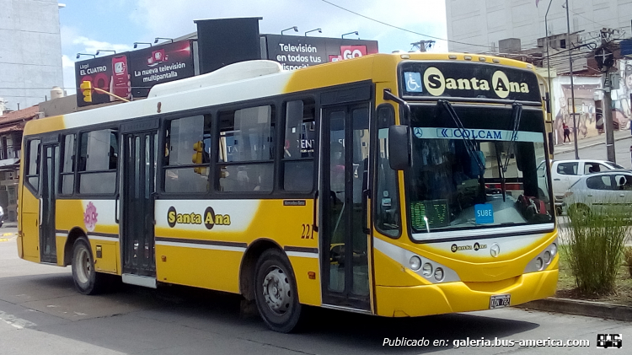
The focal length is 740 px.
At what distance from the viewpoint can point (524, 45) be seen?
73125 mm

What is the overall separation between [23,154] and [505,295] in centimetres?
1081

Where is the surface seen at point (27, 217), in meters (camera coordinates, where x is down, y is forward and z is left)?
(0.78, 14.73, 5.71)

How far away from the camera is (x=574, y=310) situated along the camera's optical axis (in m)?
9.27

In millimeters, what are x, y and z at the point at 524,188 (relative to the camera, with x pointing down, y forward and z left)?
(123, 8359, -2340)

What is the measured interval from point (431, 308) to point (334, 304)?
1195 millimetres

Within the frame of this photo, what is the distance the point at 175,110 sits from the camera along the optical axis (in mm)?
10945

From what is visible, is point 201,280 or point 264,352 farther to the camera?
point 201,280

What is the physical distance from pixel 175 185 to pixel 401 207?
14.5 ft

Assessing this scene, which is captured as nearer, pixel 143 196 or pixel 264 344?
pixel 264 344

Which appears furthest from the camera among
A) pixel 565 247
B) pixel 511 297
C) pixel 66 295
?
pixel 66 295

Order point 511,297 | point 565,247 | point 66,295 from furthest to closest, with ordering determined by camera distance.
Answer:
point 66,295 → point 565,247 → point 511,297

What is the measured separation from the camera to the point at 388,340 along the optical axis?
8.23 m

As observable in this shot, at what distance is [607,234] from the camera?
940 centimetres

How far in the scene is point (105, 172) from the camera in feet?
41.2

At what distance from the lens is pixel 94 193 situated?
1275cm

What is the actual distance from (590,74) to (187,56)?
31.2m

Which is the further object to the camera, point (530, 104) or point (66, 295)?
point (66, 295)

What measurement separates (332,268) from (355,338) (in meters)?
0.97

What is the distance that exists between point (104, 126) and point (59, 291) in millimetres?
3373

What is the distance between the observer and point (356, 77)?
318 inches

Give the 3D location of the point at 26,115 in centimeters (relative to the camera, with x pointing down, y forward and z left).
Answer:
(-407, 4859, 1888)

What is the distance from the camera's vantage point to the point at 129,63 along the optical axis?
42312mm
